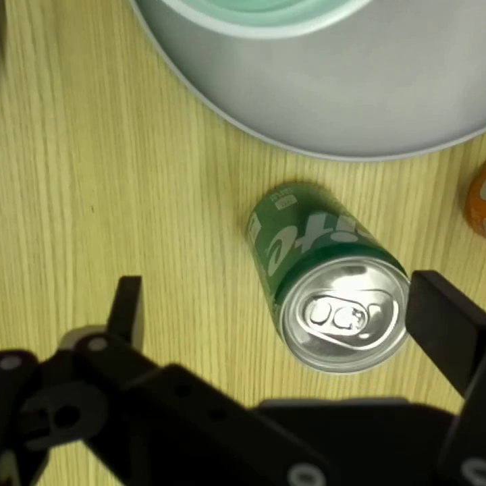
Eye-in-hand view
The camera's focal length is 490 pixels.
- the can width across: 55 millimeters
